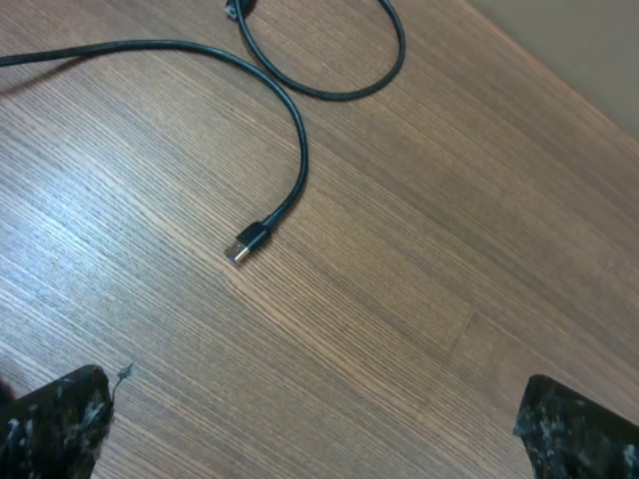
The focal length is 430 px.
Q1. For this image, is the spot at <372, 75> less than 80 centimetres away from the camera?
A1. yep

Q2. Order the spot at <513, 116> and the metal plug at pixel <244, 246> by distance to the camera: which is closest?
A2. the metal plug at pixel <244, 246>

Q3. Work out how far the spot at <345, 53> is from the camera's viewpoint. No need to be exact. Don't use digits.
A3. thirty-seven centimetres

